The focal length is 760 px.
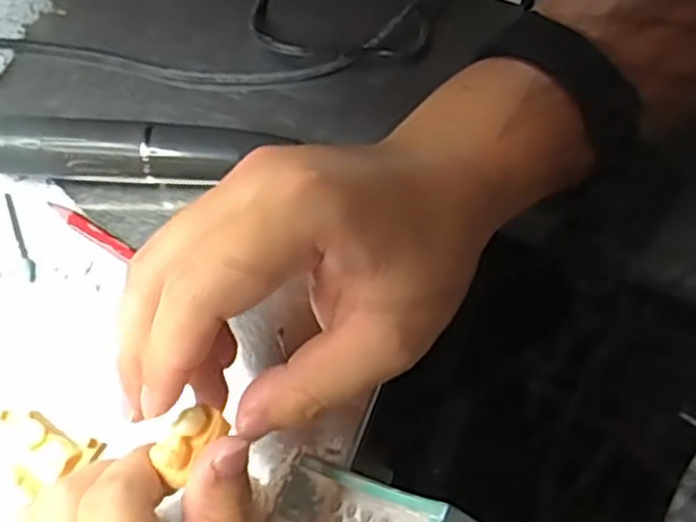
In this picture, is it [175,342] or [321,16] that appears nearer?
[175,342]

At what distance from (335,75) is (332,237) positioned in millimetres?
167

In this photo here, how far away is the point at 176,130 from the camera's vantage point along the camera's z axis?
341 mm

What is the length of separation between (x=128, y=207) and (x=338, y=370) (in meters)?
0.161

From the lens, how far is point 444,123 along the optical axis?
0.896ft

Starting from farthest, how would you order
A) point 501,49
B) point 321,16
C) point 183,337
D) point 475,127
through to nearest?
point 321,16
point 501,49
point 475,127
point 183,337

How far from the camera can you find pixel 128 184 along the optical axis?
34.8cm

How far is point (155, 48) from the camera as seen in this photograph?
0.384 m

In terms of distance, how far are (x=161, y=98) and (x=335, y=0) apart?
0.103m

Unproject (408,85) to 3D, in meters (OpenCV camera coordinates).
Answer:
(0.029, -0.085, 0.367)

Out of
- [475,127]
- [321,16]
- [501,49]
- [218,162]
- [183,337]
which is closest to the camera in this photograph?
[183,337]

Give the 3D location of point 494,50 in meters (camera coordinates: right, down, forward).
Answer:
(0.060, -0.086, 0.308)

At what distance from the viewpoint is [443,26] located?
38.1cm

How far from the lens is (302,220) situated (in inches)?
8.61

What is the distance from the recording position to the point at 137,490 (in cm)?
22.2

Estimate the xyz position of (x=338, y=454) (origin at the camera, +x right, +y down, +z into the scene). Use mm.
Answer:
(-4, 78, 304)

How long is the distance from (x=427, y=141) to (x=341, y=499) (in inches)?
5.37

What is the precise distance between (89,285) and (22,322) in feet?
0.110

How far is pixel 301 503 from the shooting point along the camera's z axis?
290 mm

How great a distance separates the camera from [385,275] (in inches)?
9.24

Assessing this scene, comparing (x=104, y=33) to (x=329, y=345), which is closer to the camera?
(x=329, y=345)

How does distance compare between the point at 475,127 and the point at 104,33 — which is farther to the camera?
the point at 104,33

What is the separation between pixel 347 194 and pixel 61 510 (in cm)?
12.5
